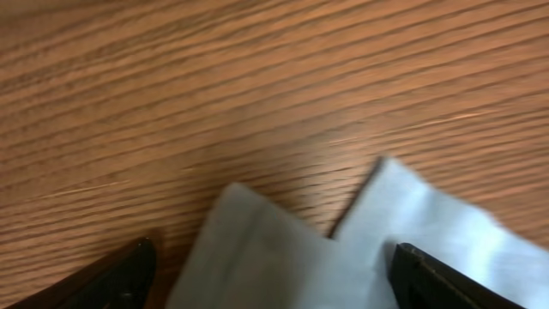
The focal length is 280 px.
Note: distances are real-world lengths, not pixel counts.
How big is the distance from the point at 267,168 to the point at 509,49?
4.65 inches

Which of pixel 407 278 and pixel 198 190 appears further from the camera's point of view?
pixel 198 190

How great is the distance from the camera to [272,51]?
0.123 meters

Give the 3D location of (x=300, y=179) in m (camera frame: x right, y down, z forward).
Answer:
(0.010, 0.010, 0.111)

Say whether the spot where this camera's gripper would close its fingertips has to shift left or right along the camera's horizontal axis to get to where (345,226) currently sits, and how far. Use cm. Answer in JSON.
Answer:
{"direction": "right", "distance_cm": 2.8}

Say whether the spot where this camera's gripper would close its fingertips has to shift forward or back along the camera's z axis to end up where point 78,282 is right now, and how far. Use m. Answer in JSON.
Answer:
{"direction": "back", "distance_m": 0.032}

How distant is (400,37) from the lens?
0.123 meters

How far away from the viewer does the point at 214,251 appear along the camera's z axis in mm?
105

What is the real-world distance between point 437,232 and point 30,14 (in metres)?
0.197

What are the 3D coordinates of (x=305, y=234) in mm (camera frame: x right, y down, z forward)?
(11, 30, 106)

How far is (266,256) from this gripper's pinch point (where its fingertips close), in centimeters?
1.0

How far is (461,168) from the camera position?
0.361 ft

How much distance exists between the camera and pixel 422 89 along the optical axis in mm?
118

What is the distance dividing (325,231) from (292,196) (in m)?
0.018

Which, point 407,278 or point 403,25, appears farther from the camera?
point 403,25

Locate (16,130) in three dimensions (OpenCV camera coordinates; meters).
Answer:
(-0.110, -0.011, 0.117)

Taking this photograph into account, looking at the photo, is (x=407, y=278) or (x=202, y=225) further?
(x=202, y=225)

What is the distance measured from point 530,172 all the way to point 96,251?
173 mm

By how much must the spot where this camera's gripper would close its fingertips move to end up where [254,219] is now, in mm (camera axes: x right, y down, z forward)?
(-7, -9, 12)

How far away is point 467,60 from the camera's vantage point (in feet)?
0.395

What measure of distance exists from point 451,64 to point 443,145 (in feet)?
0.122

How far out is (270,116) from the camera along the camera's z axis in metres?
0.117

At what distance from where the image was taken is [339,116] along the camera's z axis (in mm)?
116

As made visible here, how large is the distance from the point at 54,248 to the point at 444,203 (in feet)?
0.499

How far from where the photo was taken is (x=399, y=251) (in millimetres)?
91
